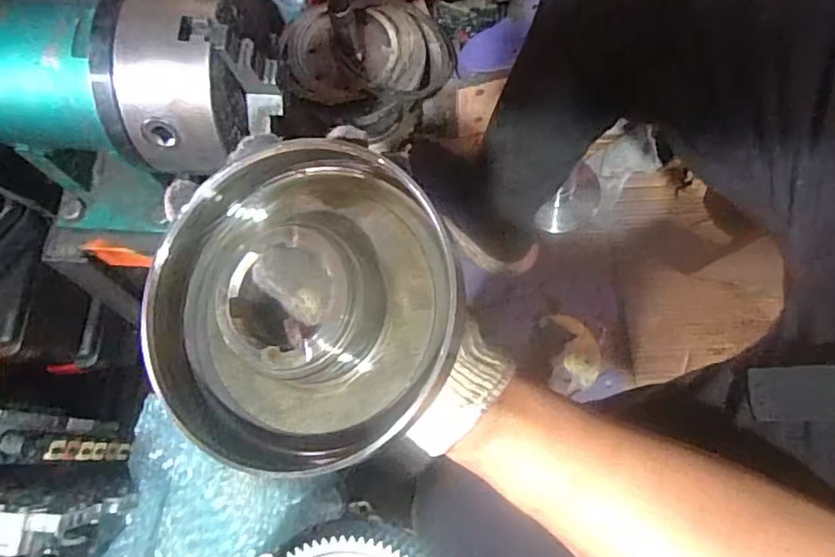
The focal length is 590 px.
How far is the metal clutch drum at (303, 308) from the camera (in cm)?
25.3
